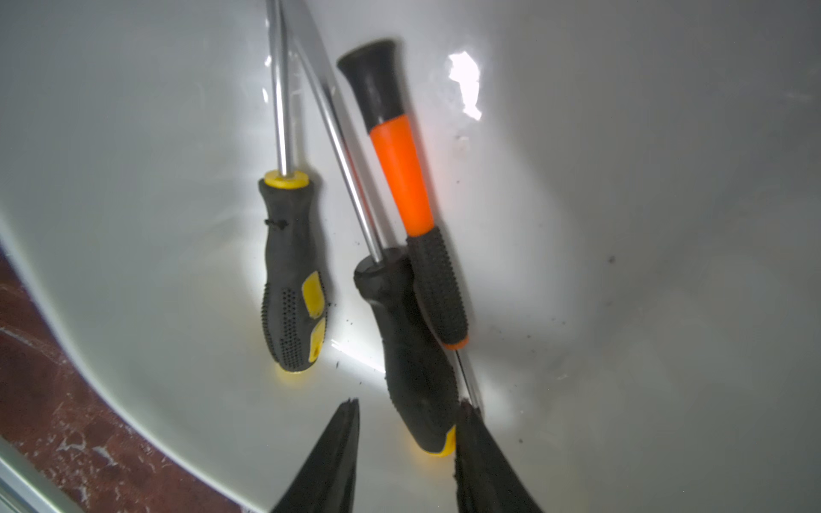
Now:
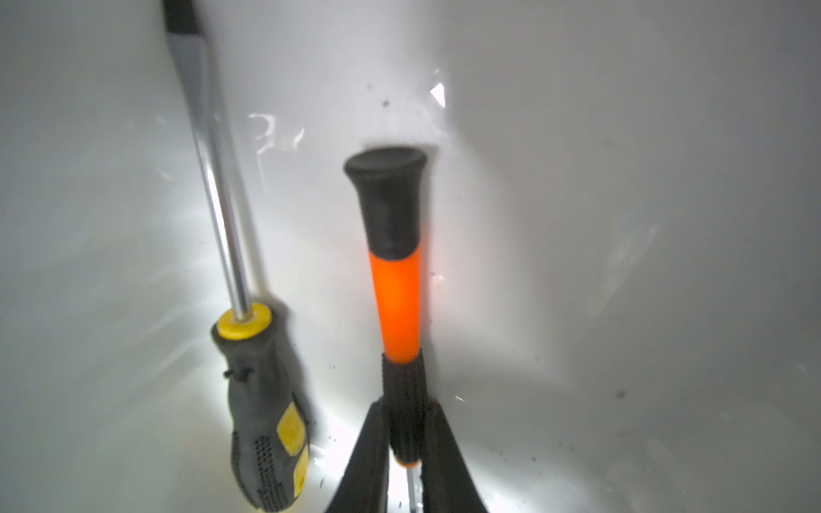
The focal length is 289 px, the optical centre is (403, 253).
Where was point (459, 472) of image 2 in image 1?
on the gripper
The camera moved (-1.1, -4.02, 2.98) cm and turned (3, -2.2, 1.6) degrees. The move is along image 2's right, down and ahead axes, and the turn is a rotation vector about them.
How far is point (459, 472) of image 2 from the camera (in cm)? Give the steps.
In image 1: it moves with the camera, so can't triangulate
Depth by eye ≈ 6.5 cm
